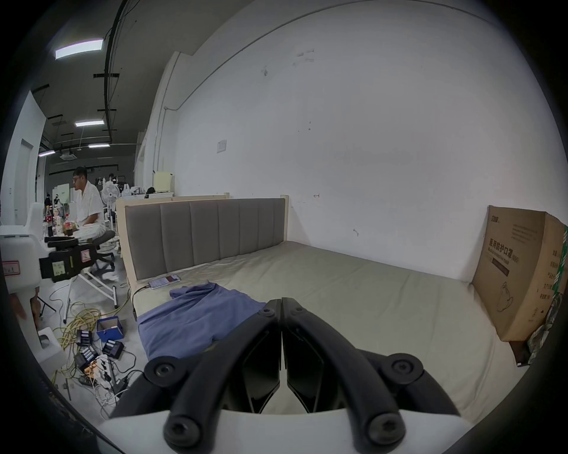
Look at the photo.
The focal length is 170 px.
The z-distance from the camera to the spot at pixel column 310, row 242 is 133 cm.
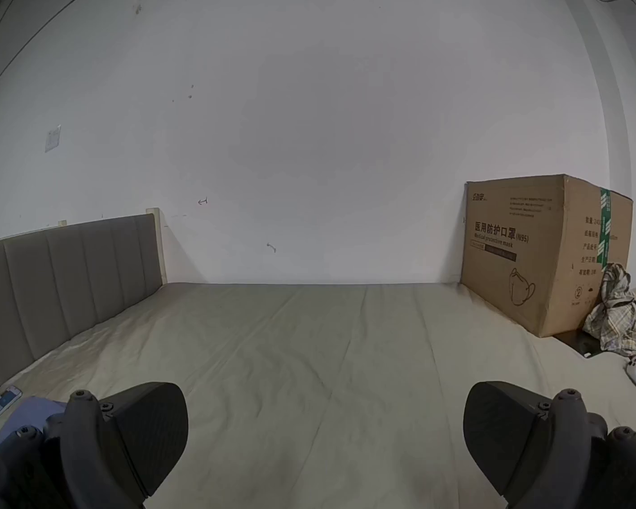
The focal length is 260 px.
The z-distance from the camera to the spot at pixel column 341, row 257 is 114 cm.
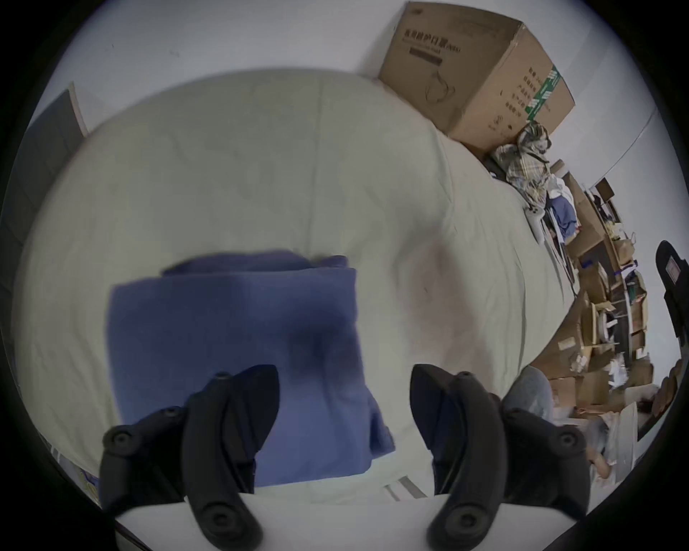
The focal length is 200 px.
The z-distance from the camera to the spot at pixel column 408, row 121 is 43 cm.
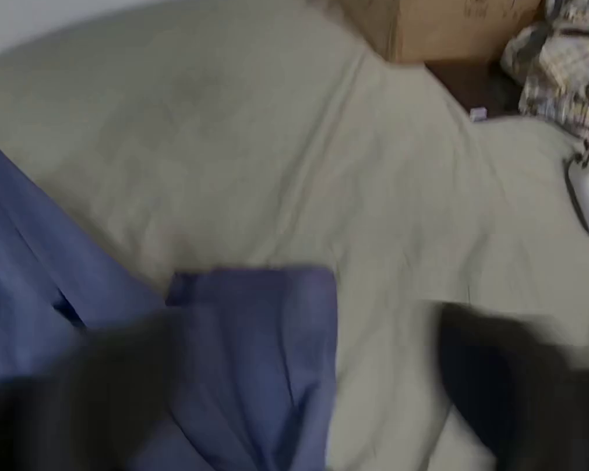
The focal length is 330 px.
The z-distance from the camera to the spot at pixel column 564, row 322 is 24 cm.
